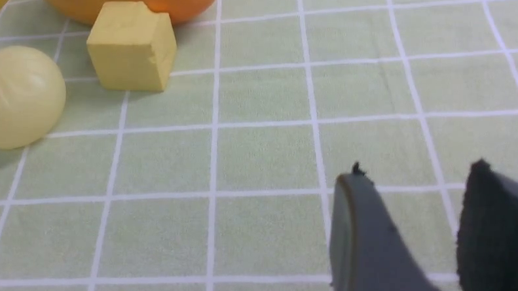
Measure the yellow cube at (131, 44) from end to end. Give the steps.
Physical span ~ 4.7 cm
Opposite edges: (129, 90), (134, 2)
Span in the image = sqrt((134 - 129)**2 + (90 - 2)**2) = 88 px
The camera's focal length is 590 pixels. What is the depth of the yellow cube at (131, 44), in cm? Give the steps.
Distance from the camera = focal length * physical span / span in the image = 590 * 4.7 / 88 = 31.5 cm
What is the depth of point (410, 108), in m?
0.274
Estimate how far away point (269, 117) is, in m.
0.287
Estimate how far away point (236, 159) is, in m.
0.273
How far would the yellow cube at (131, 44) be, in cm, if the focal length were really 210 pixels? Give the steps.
Distance from the camera = focal length * physical span / span in the image = 210 * 4.7 / 88 = 11.2 cm
